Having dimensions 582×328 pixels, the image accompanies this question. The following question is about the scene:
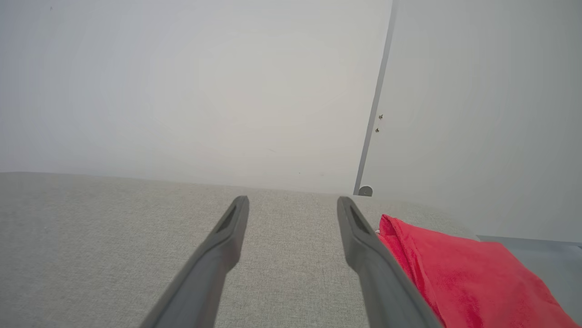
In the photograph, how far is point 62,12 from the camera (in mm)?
477

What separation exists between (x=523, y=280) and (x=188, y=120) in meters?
0.684

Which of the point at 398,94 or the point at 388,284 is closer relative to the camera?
the point at 388,284

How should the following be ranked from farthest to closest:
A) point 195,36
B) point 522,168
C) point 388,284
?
point 522,168, point 195,36, point 388,284

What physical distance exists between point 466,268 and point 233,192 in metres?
0.370

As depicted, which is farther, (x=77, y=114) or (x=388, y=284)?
(x=77, y=114)

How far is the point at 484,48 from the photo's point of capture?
0.560 m

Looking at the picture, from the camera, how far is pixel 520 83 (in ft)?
1.932

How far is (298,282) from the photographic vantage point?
261mm

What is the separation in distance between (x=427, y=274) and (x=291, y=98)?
0.455 m

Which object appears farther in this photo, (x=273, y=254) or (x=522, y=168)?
(x=522, y=168)

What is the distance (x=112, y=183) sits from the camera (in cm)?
43.9

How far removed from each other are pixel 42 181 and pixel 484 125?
110.0 cm

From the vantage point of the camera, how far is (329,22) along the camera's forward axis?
1.634ft

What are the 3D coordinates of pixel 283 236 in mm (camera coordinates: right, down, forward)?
(-10, 107, 324)

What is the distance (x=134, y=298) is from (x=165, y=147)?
466 mm

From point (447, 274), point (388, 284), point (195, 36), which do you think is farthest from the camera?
point (195, 36)

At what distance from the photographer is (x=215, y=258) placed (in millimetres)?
72

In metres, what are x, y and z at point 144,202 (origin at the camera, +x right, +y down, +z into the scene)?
(-0.249, 0.069, 0.378)

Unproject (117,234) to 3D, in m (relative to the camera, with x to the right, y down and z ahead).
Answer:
(-0.240, 0.100, 0.304)

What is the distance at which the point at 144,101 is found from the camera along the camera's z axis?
1.854 feet

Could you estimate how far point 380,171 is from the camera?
696 mm

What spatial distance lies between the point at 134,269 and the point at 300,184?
1.515 feet
